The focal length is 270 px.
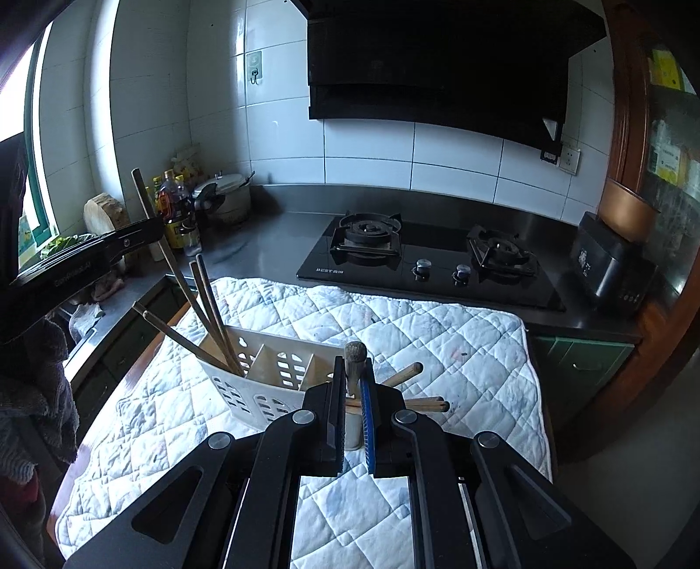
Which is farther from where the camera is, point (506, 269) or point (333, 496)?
point (506, 269)

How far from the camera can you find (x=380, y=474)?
62 millimetres

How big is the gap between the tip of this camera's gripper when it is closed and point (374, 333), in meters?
0.359

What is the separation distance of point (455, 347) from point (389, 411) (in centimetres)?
41.5

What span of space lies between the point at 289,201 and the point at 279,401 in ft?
3.037

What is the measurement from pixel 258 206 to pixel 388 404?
112.6cm

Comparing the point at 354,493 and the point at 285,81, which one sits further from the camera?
the point at 285,81

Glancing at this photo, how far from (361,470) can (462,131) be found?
0.991 metres

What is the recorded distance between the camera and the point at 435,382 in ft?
1.314

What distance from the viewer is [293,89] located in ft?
2.483

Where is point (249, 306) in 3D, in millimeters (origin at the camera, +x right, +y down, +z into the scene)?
(-212, 17, 547)

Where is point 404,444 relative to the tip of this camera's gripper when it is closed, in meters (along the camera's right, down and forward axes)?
(0.015, 0.005, -0.063)

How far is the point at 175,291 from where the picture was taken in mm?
732

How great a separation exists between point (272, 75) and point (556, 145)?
106.3cm

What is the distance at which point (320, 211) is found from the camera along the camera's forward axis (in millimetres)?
1024

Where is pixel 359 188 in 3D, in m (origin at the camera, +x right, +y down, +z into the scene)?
(0.039, -0.407, 0.942)

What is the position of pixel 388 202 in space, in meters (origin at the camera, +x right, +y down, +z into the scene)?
(0.148, -0.354, 0.951)

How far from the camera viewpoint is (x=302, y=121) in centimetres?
83.4

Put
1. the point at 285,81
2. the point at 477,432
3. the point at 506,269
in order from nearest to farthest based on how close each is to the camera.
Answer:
the point at 477,432
the point at 506,269
the point at 285,81

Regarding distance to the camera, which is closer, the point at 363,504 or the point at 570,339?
the point at 363,504

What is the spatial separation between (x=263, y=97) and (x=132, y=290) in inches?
32.86

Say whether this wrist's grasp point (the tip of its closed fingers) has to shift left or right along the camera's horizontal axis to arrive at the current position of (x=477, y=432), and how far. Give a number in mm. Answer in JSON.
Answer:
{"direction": "right", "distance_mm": 185}

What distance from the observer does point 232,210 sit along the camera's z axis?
90.8 centimetres

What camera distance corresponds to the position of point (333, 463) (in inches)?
2.41

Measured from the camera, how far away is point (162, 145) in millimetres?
774

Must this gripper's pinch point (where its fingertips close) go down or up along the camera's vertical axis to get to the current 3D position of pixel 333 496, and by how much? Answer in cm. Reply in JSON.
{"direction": "down", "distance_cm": 20.5}

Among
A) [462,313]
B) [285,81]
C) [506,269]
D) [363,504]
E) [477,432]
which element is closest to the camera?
[363,504]
